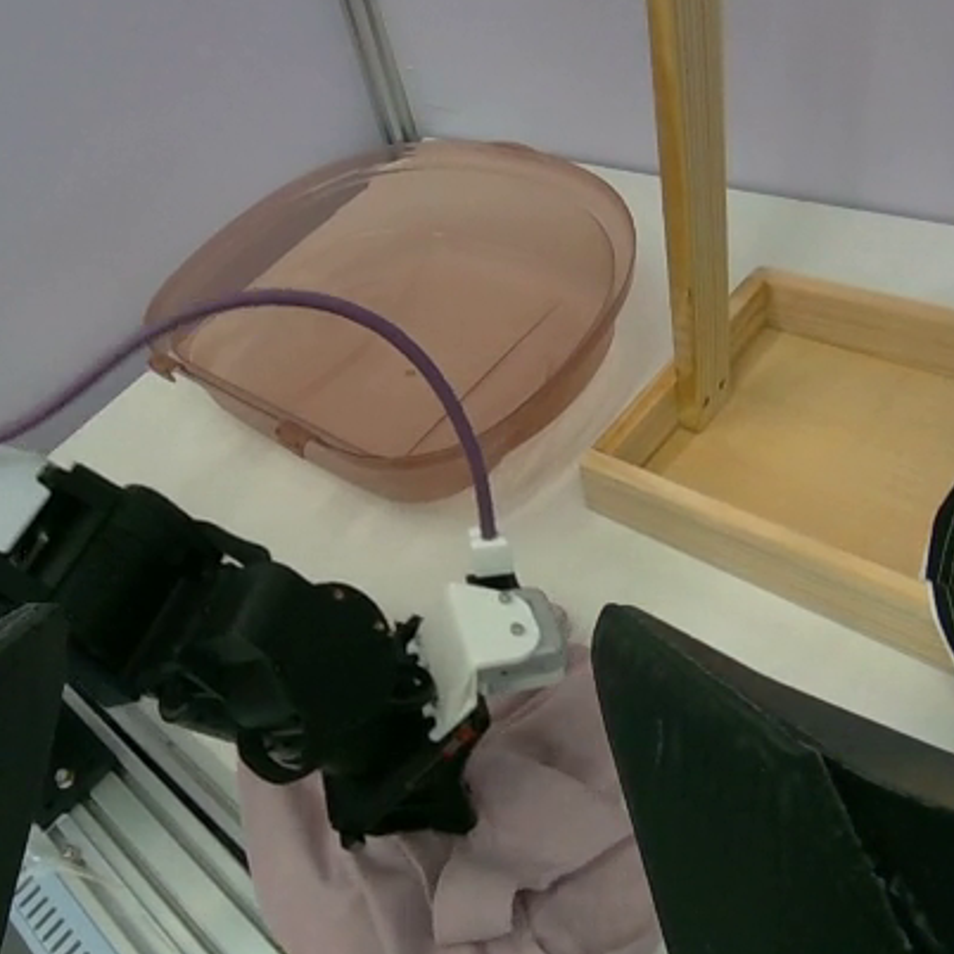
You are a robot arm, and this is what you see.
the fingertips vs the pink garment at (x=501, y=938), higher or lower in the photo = higher
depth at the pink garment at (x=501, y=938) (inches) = 19.0
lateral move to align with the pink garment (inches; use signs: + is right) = +3.4
